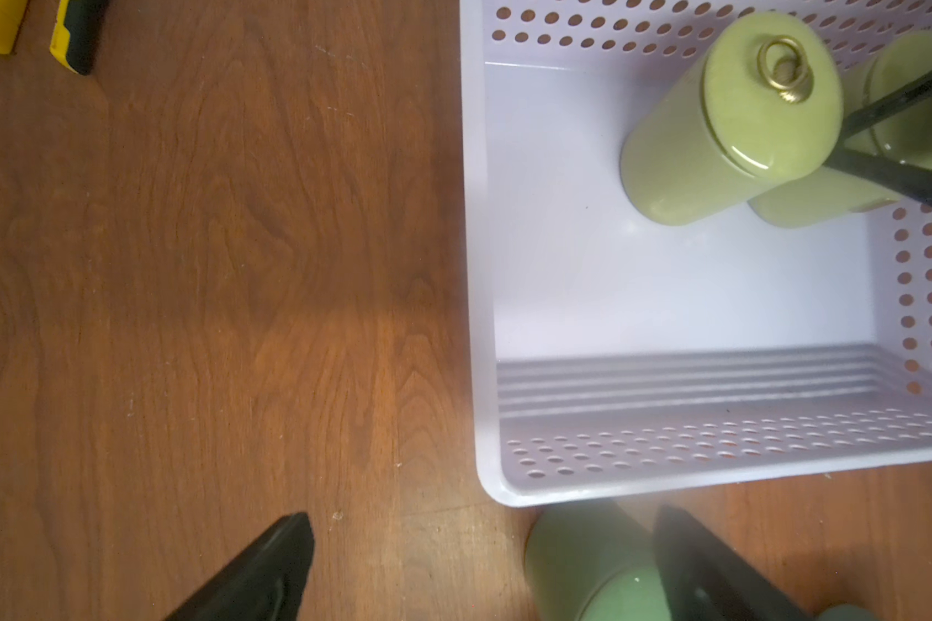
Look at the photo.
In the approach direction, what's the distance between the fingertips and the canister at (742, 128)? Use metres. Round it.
0.14 metres forward.

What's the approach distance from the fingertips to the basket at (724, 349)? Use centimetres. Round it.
Close to 17 centimetres.

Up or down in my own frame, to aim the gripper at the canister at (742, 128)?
The gripper should go up.

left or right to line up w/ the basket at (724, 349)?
Easy: right.

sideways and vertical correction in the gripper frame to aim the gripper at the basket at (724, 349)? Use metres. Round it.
You'd move 0.17 metres to the right and 0.06 metres down.

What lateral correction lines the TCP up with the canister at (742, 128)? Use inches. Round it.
Around 5 inches to the right.

